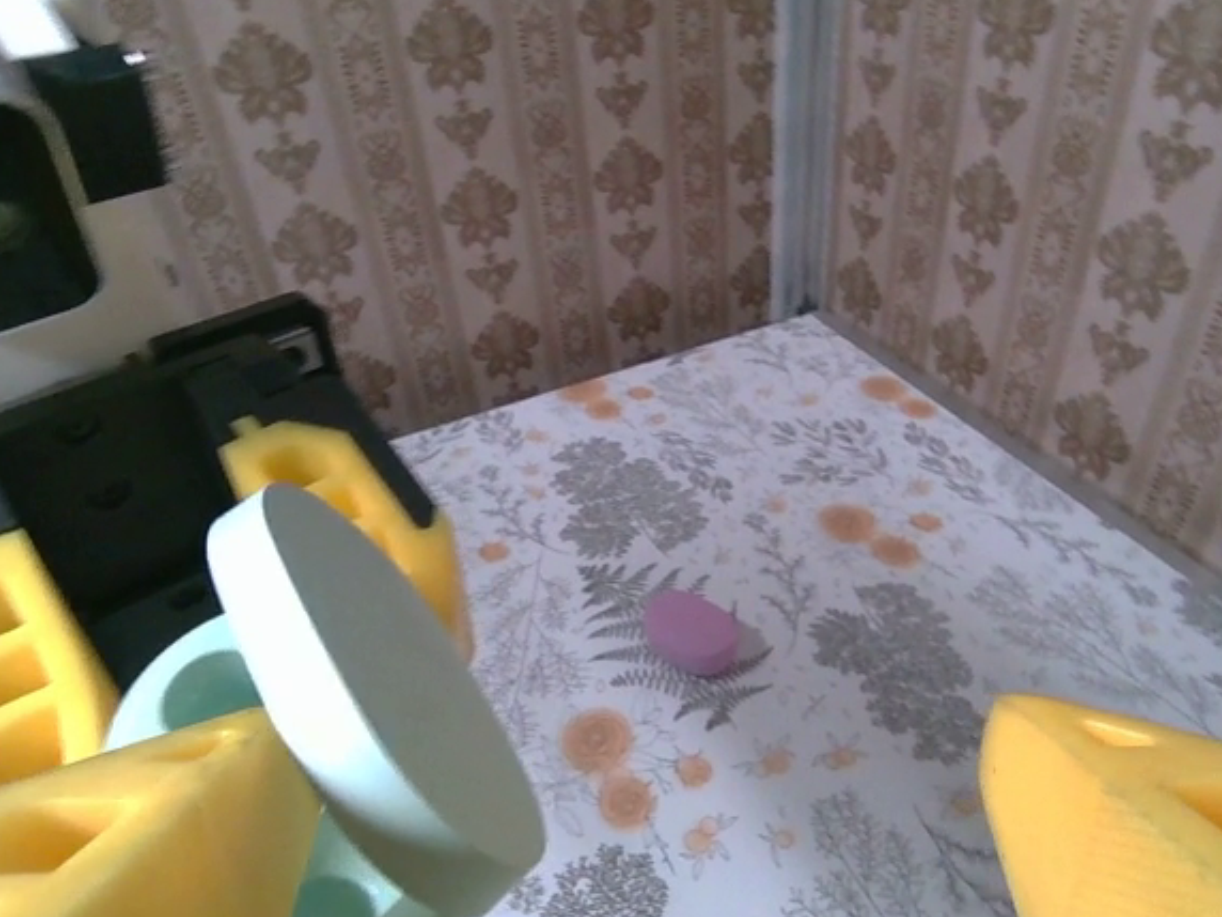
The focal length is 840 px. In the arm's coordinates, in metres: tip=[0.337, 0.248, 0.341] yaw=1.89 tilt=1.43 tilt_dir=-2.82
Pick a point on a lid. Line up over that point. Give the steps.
Lid: pixel (368, 702)
Spot straight below the gripper: below the image
Offset right in the image ≈ -0.028 m
Offset up in the image ≈ -0.002 m
Image right, in the arm's axes = (cos(yaw), sin(yaw)) = (cos(1.89), sin(1.89)) = (-0.314, 0.949)
Image up, in the arm's axes = (-sin(yaw), cos(yaw)) = (-0.949, -0.314)
Move = offset right × image right + offset up × image up = -0.028 × (-0.314, 0.949) + (-0.002) × (-0.949, -0.314) = (0.011, -0.026) m
New position = tip + move = (0.337, 0.248) + (0.011, -0.026) = (0.348, 0.222) m
Distance to move = √(0.011² + (-0.026)²) = 0.028 m
Lined up before moving (within 0.02 m)? 0.028 ≥ 0.02, so no
